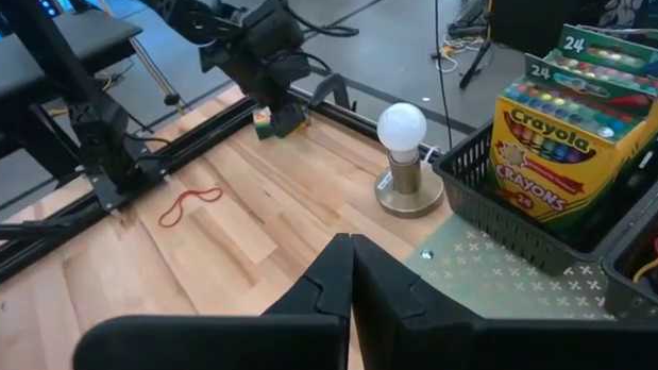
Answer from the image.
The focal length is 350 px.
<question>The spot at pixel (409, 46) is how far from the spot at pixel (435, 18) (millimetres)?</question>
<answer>336</answer>
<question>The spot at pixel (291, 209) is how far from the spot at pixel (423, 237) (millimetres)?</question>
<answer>203</answer>
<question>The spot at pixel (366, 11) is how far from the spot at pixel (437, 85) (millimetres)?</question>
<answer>1552</answer>
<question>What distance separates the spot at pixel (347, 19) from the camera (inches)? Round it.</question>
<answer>128</answer>
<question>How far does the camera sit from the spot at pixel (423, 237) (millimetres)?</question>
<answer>455</answer>
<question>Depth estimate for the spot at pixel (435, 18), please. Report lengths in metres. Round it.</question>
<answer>2.71</answer>
